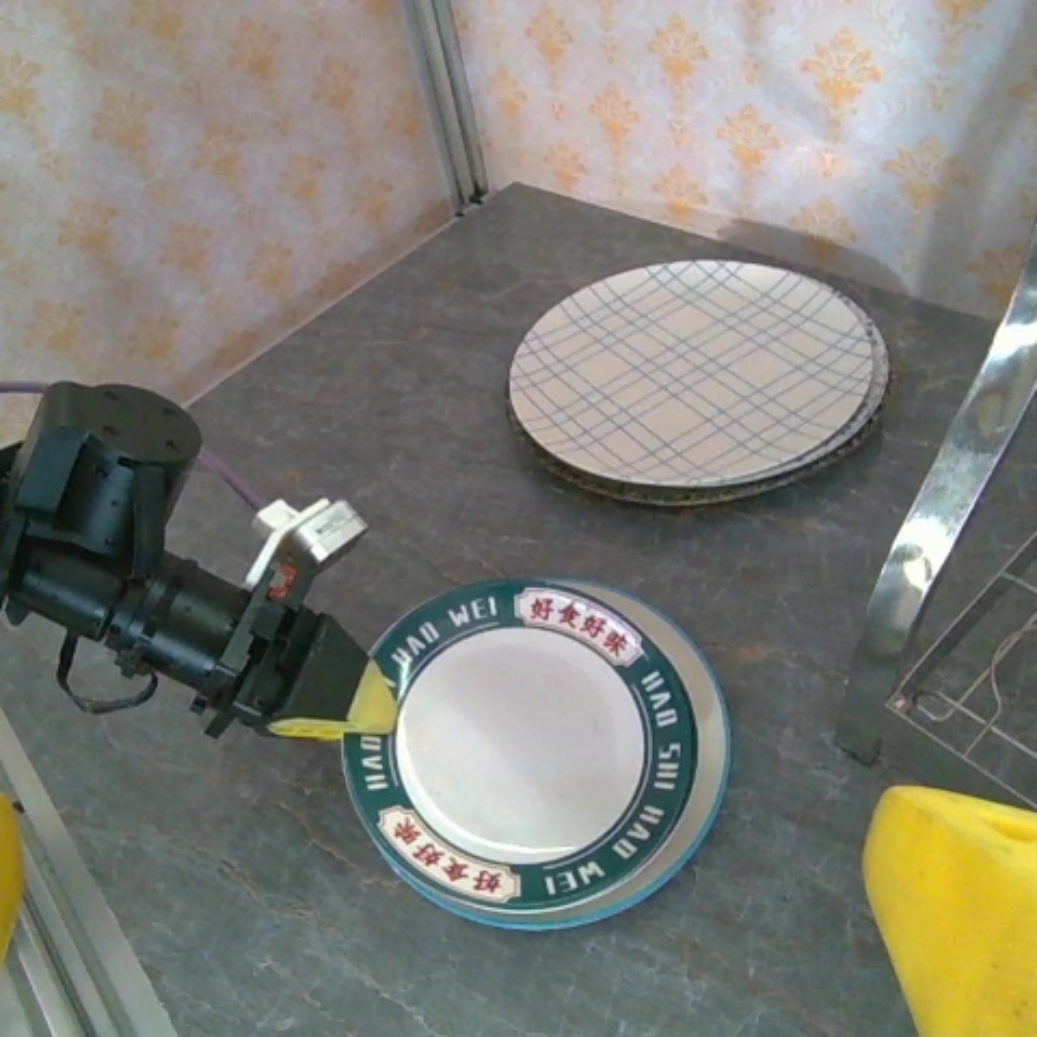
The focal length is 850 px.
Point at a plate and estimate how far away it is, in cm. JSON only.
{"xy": [545, 783], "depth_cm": 44.3}
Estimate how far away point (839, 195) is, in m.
0.648
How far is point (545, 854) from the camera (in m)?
0.418
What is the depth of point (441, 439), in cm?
67.0
